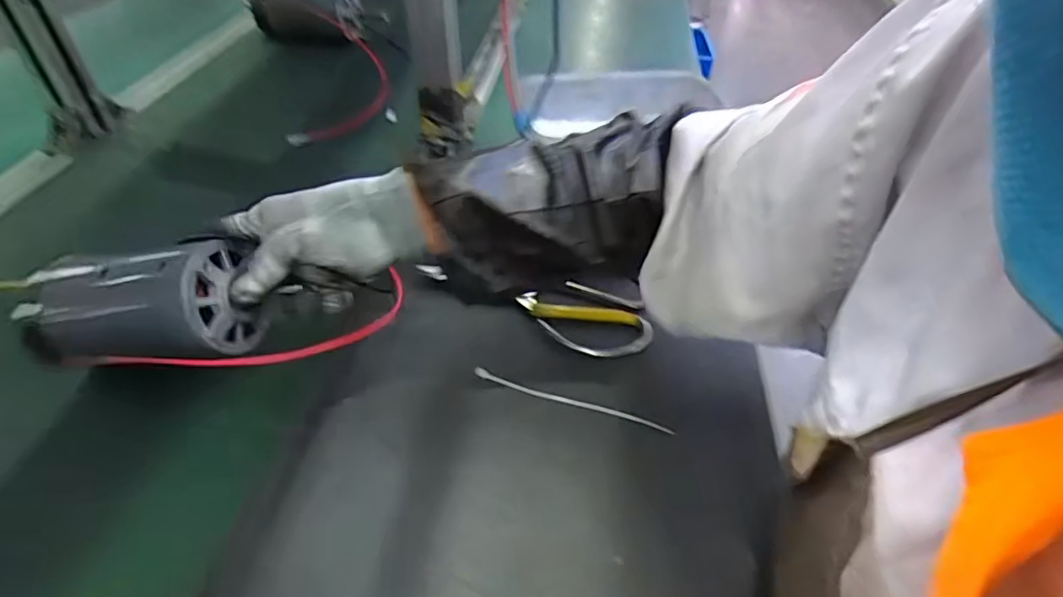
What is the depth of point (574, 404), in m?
0.42
